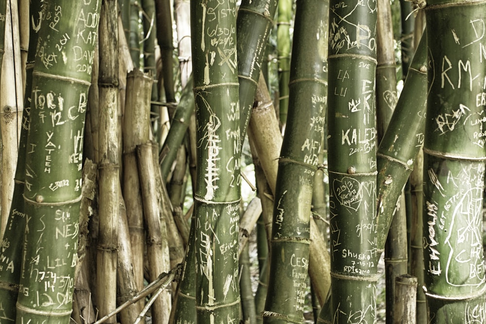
Query: From where the camera is, is the split bamboo stalk at [130, 166] the more distant one compared to the carved graffiti on bamboo at [211, 150]? Return a boolean.
Result: True
Query: In this image, which is closer: the carved heart shape at [348, 192] or the pale beige bamboo cane at [269, 166]?
Result: carved heart shape
Query: Depth reading at pixel [218, 245]? I need it in m. Number only.
Result: 1.7
Query: Pixel [69, 167] — depth? I need it in m. Number only.
Result: 1.6
Query: The split bamboo stalk at [130, 166] and the pale beige bamboo cane at [269, 166]: distance? I need it in m. Number only.
Result: 0.5
Query: So how far away from us is pixel [452, 201] in this picture? I need it in m. Number only.
Result: 1.6
